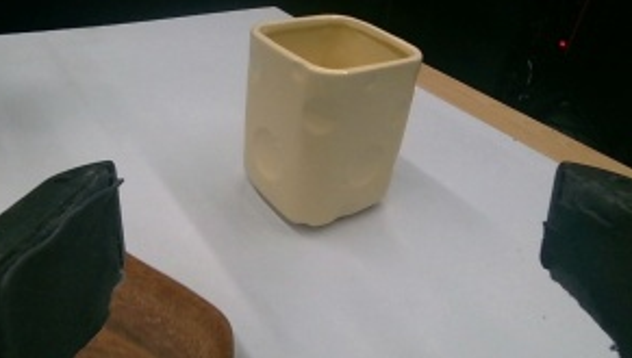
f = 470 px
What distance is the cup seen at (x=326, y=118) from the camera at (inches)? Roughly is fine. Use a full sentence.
Along the camera's viewing axis, the cup seen at (x=326, y=118) is 10 inches out.
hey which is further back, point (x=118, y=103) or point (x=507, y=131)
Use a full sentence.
Of point (x=118, y=103) and point (x=507, y=131), the more distant from the viewpoint is point (x=507, y=131).
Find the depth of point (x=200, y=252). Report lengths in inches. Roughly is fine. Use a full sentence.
Point (x=200, y=252) sits 11 inches from the camera.
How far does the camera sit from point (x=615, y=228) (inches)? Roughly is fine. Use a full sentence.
The range from the camera to point (x=615, y=228) is 3 inches.
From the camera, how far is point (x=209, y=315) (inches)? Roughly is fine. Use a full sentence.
The camera is separated from point (x=209, y=315) by 8 inches.
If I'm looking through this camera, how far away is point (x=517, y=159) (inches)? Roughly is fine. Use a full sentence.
Relative to the camera, point (x=517, y=159) sits at a depth of 16 inches.
